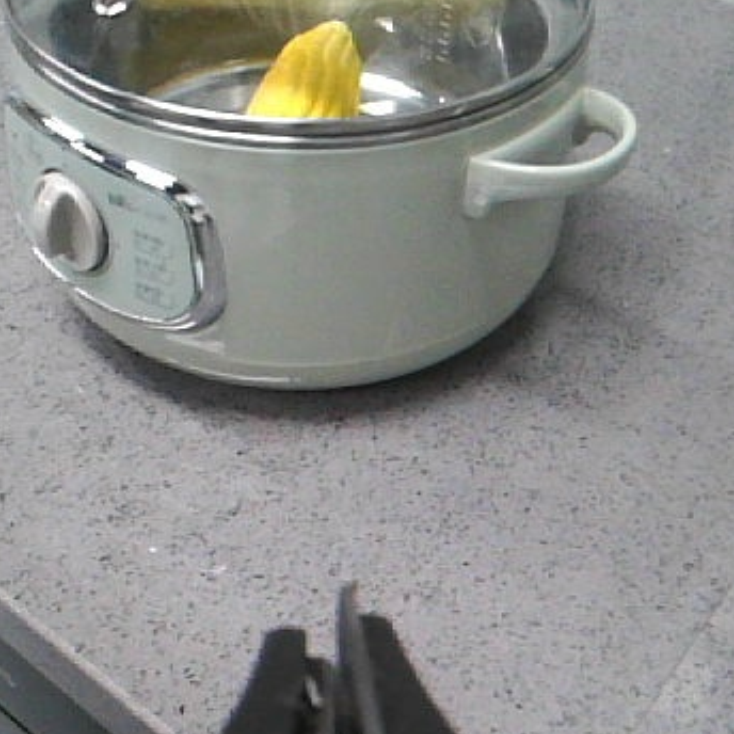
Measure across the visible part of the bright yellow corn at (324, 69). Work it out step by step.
Physical size: about 4.3 cm
Opposite edges: (269, 69), (361, 69)
Apparent size = 361 - 269 = 92 px
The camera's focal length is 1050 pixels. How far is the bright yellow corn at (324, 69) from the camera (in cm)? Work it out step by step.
Depth = focal length * physical size / apparent size = 1050 * 4.3 / 92 = 49.1 cm
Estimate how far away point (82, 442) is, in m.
0.438
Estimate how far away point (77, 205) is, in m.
0.387
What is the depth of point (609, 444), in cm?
44.2
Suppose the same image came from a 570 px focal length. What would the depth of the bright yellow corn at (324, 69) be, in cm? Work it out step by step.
Depth = focal length * physical size / apparent size = 570 * 4.3 / 92 = 26.6 cm
